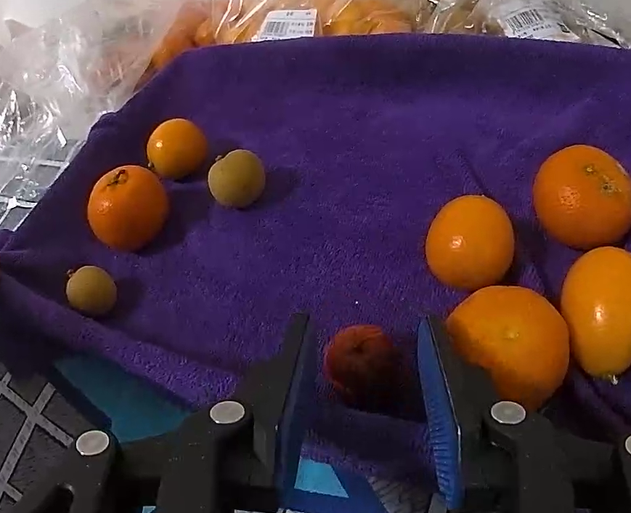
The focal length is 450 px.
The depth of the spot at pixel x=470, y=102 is 21.7 centimeters.
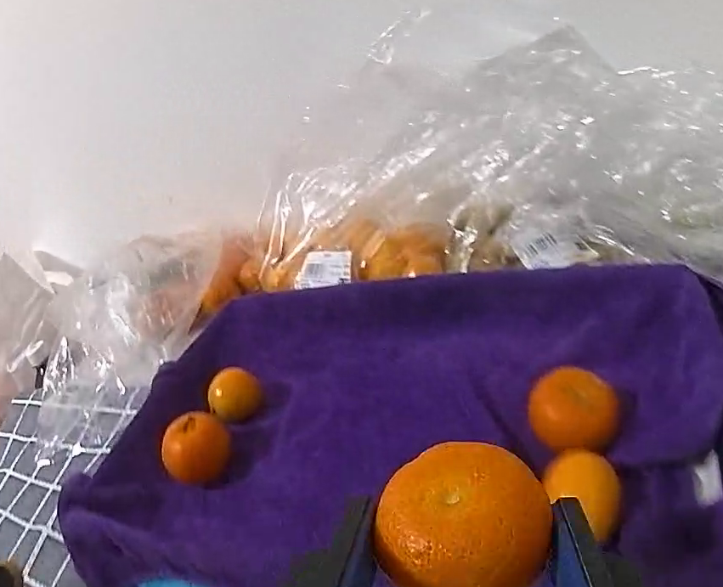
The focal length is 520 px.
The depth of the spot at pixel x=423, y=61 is 40.5 centimeters.
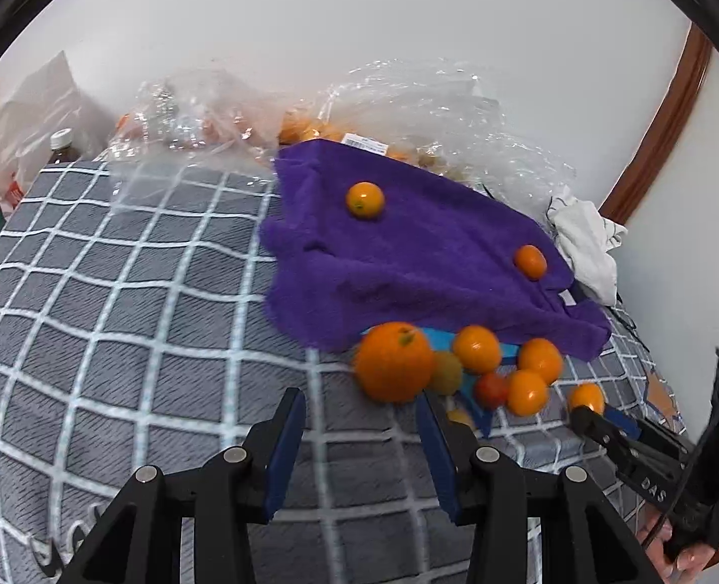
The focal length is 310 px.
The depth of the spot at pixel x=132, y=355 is 12.2 centimeters.
